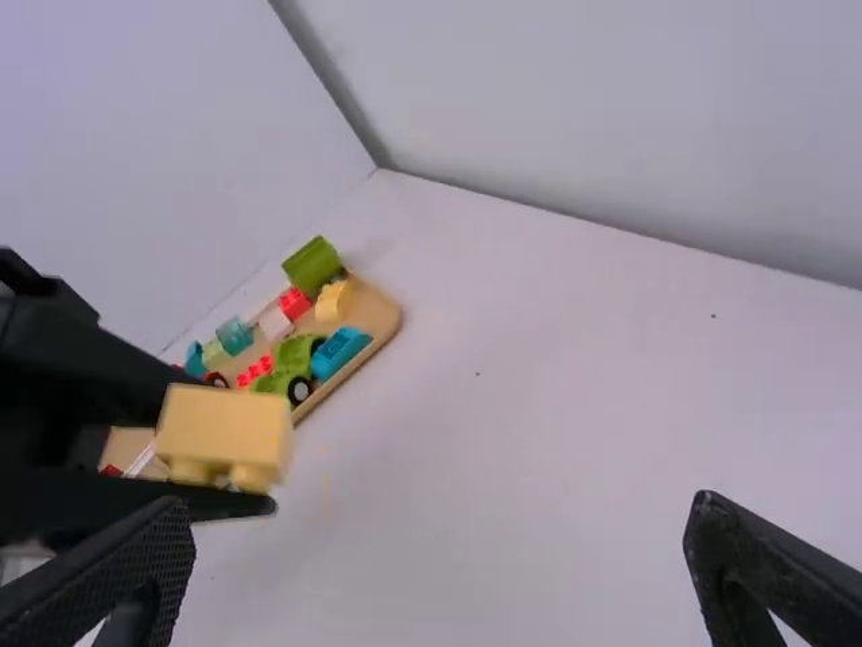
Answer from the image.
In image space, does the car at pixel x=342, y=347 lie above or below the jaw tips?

Above.

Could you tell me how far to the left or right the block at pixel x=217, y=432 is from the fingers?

Left: 6.0 cm.

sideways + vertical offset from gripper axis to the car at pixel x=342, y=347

Left: 8.9 cm and down: 16.4 cm.

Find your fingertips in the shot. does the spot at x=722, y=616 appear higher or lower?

Lower.

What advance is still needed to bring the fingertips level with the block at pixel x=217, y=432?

4.7 cm.

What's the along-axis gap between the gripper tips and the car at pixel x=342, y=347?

38.0 cm.

